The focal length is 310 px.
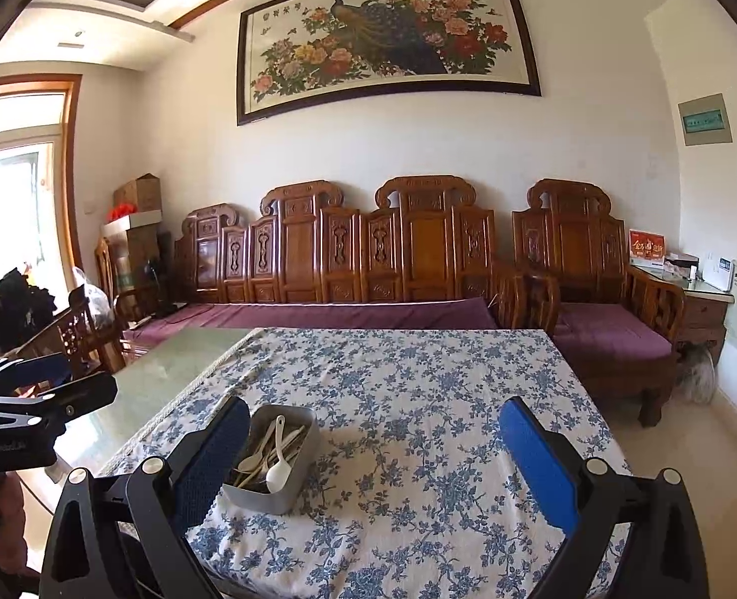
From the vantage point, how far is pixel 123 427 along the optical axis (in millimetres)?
525

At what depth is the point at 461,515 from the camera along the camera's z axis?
341 millimetres

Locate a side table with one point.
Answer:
(699, 296)

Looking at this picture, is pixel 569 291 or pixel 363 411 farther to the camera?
pixel 569 291

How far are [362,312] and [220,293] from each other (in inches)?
40.12

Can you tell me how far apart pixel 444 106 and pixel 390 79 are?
0.34 m

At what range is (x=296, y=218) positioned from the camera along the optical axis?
67.07 inches

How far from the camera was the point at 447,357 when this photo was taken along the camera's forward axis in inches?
30.72

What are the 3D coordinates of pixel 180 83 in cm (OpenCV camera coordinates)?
(-146.6, -170.6, 164.1)

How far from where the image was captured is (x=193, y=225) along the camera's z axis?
188.4 cm

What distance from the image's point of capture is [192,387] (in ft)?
2.31

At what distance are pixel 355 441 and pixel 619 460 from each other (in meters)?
0.49

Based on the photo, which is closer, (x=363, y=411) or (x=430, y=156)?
(x=363, y=411)

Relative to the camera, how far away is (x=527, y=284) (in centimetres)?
101.3

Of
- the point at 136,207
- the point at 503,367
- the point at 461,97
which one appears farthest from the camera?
the point at 136,207

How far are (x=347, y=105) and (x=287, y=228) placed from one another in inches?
31.36

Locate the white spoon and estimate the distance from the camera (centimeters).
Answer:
(279,471), 40.3 centimeters

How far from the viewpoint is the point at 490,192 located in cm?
147.6

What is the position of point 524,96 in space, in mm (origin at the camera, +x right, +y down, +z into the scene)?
(834, -1122, 1264)
